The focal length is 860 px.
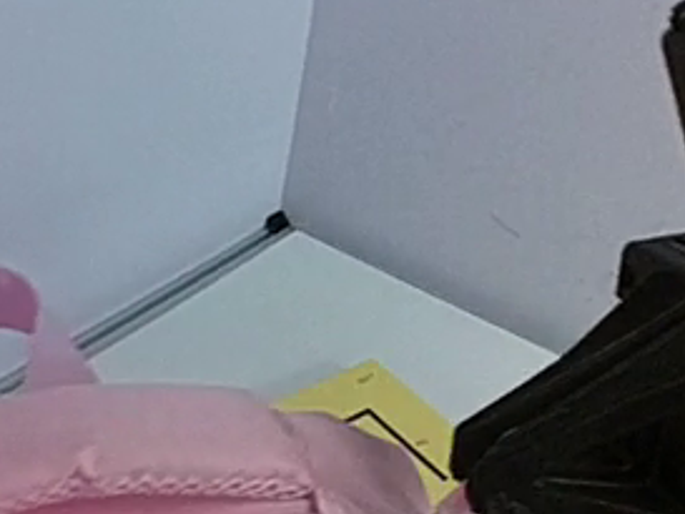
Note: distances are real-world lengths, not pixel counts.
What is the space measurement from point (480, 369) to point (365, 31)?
1.384ft

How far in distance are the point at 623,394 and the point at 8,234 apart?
655mm

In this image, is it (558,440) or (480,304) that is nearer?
(558,440)

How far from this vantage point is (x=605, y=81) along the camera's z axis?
875mm

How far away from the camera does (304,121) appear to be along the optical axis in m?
1.11

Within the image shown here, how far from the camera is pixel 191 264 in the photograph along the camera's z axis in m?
1.03

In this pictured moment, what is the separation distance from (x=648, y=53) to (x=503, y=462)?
0.75 meters

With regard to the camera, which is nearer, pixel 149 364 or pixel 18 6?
pixel 18 6

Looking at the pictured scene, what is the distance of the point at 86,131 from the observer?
77.0 cm

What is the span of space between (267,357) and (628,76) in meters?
0.48

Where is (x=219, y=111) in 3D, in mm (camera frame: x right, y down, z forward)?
(-139, -164, 947)

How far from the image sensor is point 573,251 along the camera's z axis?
3.203ft

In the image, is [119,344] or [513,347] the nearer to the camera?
[119,344]

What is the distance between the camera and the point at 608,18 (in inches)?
33.33

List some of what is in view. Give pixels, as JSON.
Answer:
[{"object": "bag", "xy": [134, 467]}]

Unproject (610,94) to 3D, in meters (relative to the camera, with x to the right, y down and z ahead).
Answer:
(0.291, -0.167, 0.880)

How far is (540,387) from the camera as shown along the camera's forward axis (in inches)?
8.07

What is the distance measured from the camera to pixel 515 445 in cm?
19.5
